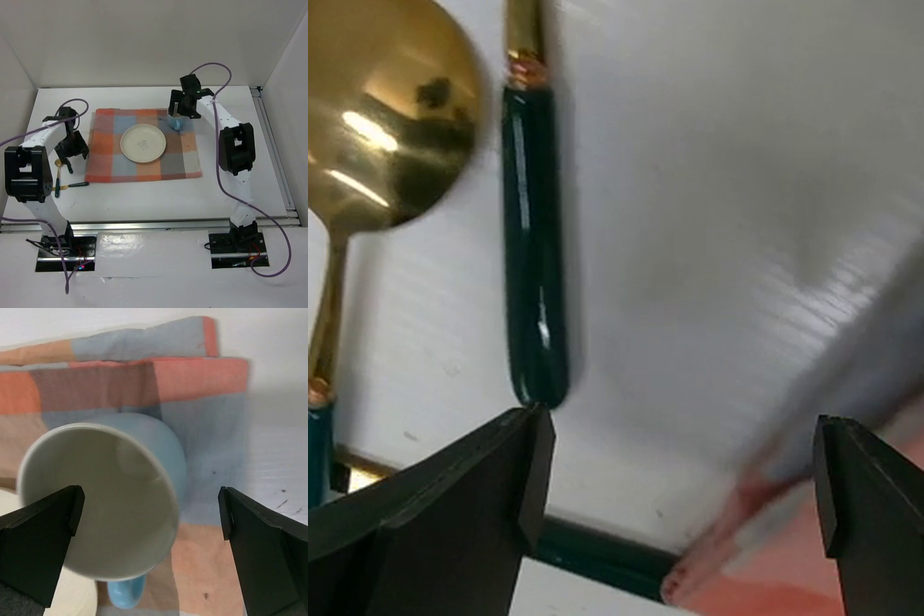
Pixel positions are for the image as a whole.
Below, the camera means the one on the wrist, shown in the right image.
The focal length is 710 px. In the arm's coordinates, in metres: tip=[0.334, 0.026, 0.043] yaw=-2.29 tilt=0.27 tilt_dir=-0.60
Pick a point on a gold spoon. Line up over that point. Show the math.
Gold spoon: pixel (372, 91)
Spot straight below the gripper: (687, 343)
Offset right in the image ~ -0.059 m
Offset up in the image ~ 0.063 m
Image right, in the arm's axes = (cos(yaw), sin(yaw)) = (cos(-2.29), sin(-2.29)) = (-0.659, -0.752)
Image up, in the arm's axes = (-sin(yaw), cos(yaw)) = (0.752, -0.659)
Move = offset right * image right + offset up * image up = -0.059 * (-0.659, -0.752) + 0.063 * (0.752, -0.659) = (0.086, 0.003) m
Goal = tip + move = (0.334, 0.026) + (0.086, 0.003) = (0.420, 0.029) m
Distance to move = sqrt(0.086**2 + 0.003**2) = 0.086 m
Lined up before moving (within 0.02 m)? 0.086 >= 0.02, so no
